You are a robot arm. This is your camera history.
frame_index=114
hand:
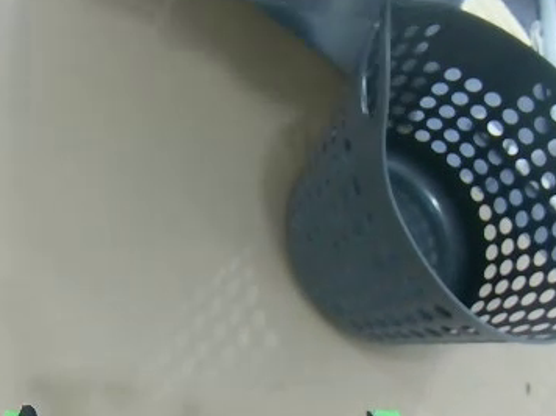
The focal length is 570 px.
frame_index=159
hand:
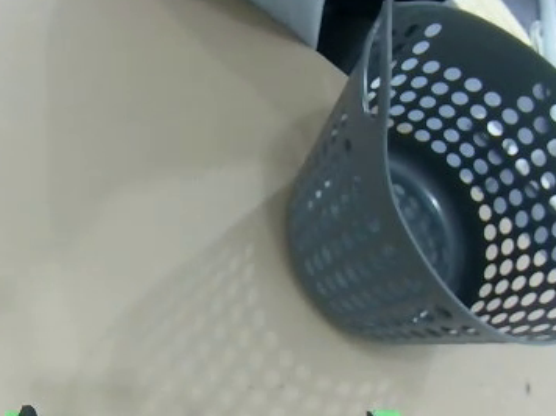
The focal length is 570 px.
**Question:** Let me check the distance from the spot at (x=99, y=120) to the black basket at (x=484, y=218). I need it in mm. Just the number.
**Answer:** 368

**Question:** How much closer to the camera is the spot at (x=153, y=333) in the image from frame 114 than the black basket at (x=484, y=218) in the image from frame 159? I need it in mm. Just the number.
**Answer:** 97

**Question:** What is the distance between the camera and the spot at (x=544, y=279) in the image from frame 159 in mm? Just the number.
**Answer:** 428

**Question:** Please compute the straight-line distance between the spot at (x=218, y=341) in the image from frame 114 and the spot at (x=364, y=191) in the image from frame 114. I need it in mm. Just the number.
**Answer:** 199

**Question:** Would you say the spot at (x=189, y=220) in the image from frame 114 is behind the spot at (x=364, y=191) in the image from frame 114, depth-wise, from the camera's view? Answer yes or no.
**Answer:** Yes

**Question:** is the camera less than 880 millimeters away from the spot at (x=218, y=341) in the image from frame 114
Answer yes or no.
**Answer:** Yes

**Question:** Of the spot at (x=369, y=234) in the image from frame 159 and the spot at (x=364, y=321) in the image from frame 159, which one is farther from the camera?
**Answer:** spot at (x=364, y=321) in the image from frame 159

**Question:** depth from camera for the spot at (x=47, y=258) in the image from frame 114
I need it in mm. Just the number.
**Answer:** 418

